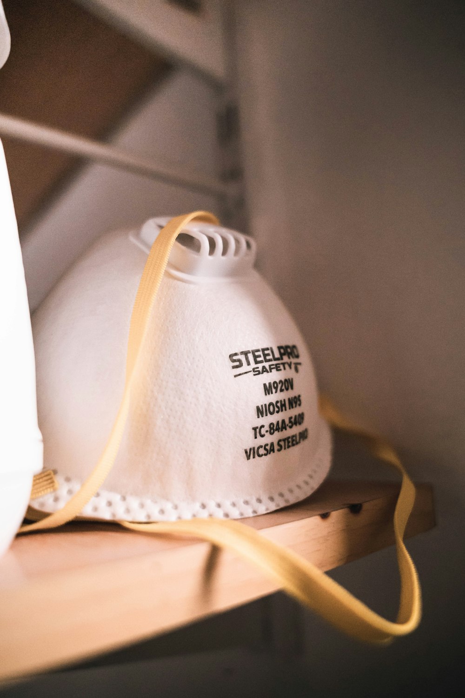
estimated depth of the point at (412,108) (centimetres) = 29.2
the n95 respirator mask @ (190,407) camera range (centimetres) = 21.2
depth difference (the point at (376,368) farther than the point at (291,402)) (centimetres) = 7.9
the point at (375,109) observed depth (centimetres) = 30.7
true distance the point at (412,108) to the n95 respirator mask @ (190,407) (centimetres) = 18.5
Euclidean the point at (291,402)–the point at (375,109) (centimetres) = 16.4
